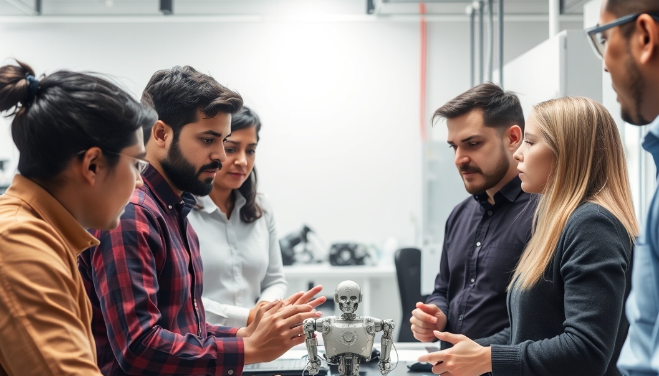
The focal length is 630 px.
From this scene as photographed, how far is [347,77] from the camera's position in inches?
238

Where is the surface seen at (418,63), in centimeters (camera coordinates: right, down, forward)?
(84, -118, 602)

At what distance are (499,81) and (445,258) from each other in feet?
7.28

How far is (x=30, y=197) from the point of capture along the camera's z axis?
114 cm

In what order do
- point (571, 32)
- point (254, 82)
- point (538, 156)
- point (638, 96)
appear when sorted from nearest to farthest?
point (638, 96) < point (538, 156) < point (571, 32) < point (254, 82)

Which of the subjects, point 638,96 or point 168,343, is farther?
point 168,343

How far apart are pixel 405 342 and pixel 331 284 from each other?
1.59 m

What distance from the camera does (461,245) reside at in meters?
2.27

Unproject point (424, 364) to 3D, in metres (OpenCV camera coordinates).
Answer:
(0.31, 0.57, 2.04)

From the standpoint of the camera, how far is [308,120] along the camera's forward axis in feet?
19.9

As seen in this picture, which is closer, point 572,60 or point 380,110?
point 572,60

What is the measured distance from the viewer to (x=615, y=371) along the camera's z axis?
1.65 metres

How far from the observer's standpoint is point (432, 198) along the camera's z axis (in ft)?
16.9

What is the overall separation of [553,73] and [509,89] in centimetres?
88

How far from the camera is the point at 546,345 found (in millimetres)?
1503

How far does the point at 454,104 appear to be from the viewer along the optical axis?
2285mm

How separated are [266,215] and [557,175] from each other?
1.52 m

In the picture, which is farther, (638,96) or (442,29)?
(442,29)

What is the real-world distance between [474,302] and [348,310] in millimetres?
749

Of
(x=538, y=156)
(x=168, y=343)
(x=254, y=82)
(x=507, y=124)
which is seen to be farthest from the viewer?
(x=254, y=82)

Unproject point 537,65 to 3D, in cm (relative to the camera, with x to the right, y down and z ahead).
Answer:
(112, -66, 340)

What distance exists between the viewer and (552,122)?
1684 millimetres

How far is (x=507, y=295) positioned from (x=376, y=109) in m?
4.34
